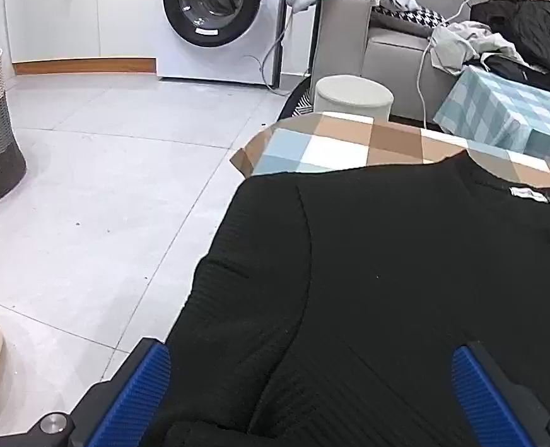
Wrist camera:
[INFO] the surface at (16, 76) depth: 2.37 meters
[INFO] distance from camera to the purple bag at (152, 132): Can't see any purple bag
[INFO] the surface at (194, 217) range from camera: 1.27 meters
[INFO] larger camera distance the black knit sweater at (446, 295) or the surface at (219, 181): The surface at (219, 181)
